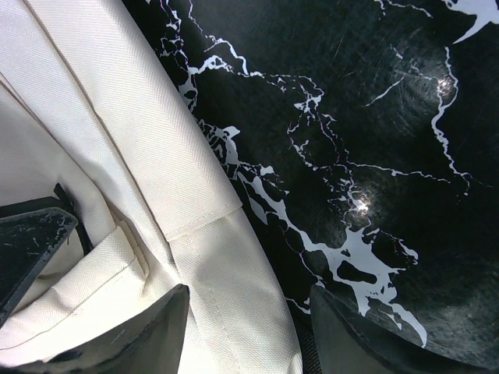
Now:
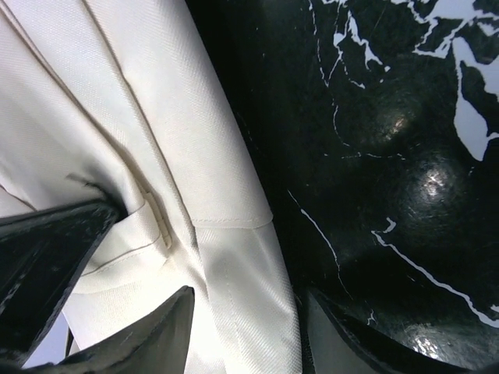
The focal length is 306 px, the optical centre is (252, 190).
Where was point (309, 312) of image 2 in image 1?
on the gripper
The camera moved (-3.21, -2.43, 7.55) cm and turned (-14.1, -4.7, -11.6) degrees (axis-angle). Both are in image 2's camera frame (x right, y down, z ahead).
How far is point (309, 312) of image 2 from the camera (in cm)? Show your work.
Same point in image 1: it moves with the camera, so can't triangulate
Depth ≈ 11.7 cm
